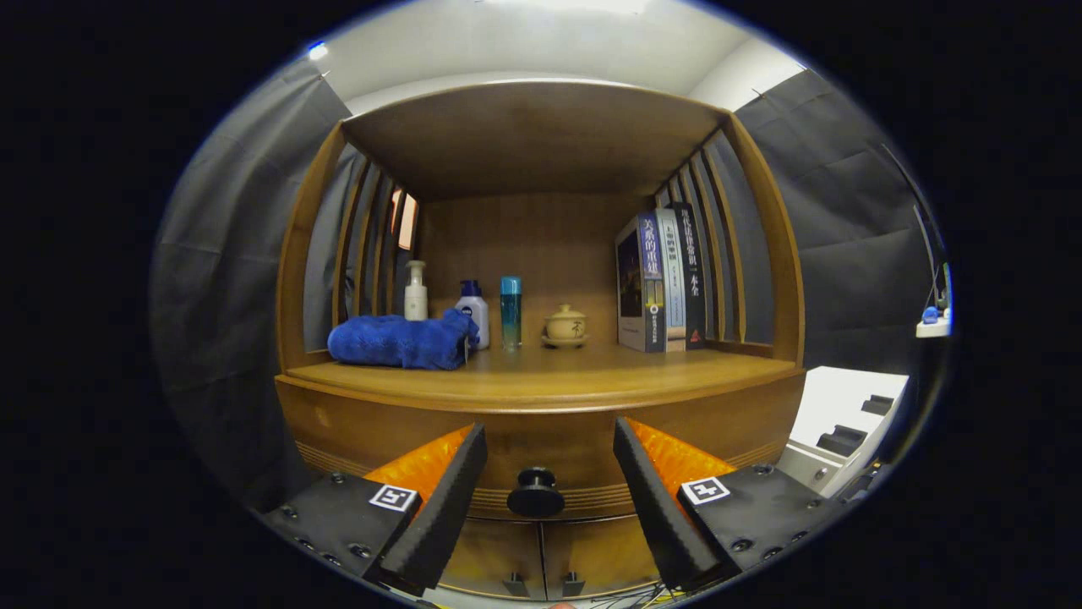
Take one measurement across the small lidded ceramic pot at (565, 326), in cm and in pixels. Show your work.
Real size ≈ 7.5 cm
Edges: (544, 326), (586, 326)
Apparent size = 586 - 544 = 42 px
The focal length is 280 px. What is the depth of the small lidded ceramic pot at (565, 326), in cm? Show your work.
Depth = focal length × real size / apparent size = 280 × 7.5 / 42 = 50.0 cm
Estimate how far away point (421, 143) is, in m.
0.326
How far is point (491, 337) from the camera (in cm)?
56.8
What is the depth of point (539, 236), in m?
0.580
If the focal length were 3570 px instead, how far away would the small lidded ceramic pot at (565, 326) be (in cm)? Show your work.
Depth = focal length × real size / apparent size = 3570 × 7.5 / 42 = 637.5 cm
